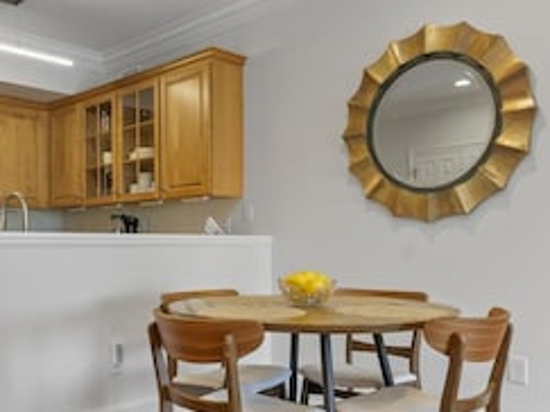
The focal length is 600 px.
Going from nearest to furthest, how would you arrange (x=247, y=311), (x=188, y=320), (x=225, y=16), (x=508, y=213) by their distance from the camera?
(x=188, y=320) < (x=247, y=311) < (x=508, y=213) < (x=225, y=16)

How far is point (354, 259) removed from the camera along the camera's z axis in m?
3.49

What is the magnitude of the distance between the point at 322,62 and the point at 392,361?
178 centimetres

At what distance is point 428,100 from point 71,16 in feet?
8.39

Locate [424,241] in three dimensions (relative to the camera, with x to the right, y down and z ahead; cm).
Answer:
(75, 19, 325)

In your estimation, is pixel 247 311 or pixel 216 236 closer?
pixel 247 311

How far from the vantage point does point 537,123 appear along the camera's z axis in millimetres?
2946

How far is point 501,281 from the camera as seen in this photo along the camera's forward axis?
300cm

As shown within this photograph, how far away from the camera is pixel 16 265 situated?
8.34 ft

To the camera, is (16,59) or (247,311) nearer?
(247,311)

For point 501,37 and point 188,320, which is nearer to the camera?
point 188,320

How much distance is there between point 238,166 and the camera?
4056mm

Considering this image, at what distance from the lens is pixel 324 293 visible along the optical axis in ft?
7.40

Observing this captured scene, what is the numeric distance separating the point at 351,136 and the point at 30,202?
2888 mm

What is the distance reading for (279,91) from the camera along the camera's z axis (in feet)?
12.9

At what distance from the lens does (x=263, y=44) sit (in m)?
4.02

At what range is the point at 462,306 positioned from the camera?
310cm

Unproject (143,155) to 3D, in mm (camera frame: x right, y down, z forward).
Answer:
(-980, -362, 4337)

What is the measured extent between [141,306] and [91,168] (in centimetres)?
204

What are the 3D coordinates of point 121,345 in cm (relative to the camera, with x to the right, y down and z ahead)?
(-80, 71, 295)

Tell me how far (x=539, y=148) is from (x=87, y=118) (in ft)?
10.9

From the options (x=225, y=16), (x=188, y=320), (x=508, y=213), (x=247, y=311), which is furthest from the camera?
(x=225, y=16)

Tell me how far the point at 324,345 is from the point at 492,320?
0.50 m
